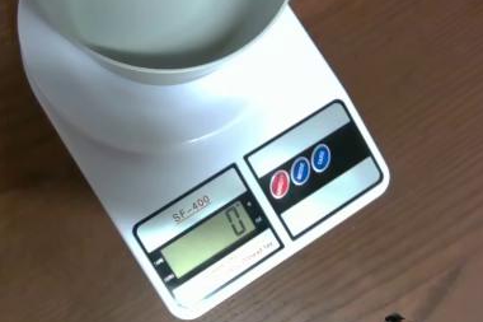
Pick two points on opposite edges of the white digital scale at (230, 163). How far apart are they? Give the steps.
Actual span ≈ 15.1 cm
Edge pixels: (81, 169), (304, 29)
Apparent span = √((304 − 81)² + (169 − 29)²) = 263 px
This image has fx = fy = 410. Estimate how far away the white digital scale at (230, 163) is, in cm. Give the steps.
Depth = focal length × actual span ÷ apparent span = 410 × 15.1 ÷ 263 = 23.5 cm
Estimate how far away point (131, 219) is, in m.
0.221
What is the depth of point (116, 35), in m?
0.212
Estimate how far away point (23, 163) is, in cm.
24.2
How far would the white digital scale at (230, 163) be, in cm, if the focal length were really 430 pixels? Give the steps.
Depth = focal length × actual span ÷ apparent span = 430 × 15.1 ÷ 263 = 24.7 cm
